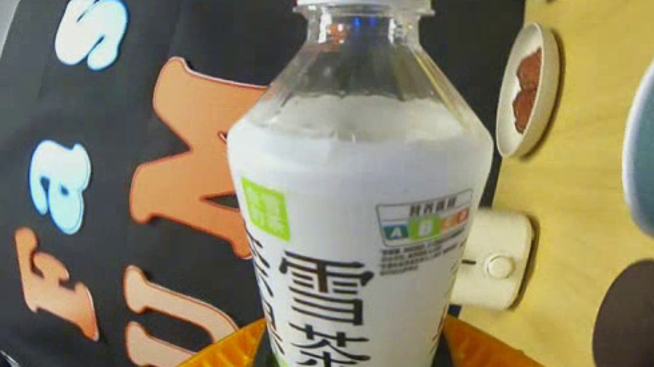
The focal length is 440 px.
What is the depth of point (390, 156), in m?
0.07
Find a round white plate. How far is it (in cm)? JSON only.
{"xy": [515, 143], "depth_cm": 53.2}
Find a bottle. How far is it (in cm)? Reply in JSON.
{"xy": [361, 147], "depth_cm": 7.5}
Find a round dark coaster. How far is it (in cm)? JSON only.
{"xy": [639, 316], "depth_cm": 20.9}
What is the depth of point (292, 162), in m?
0.08
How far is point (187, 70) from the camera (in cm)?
75.9
